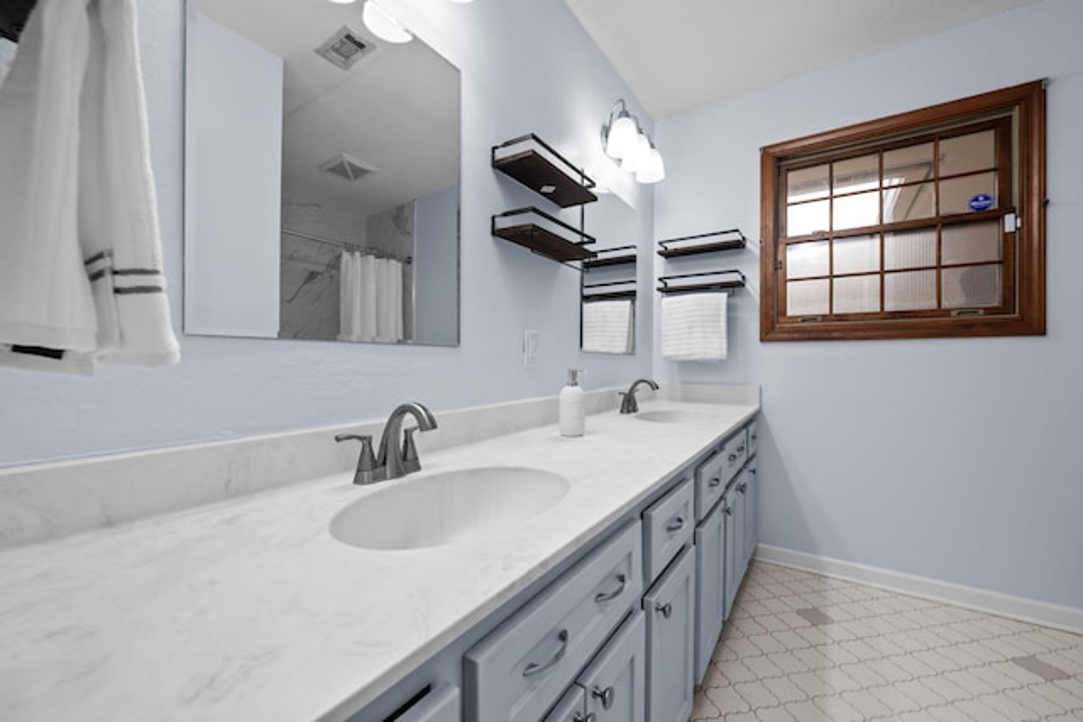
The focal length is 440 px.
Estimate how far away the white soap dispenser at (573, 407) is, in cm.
132.3
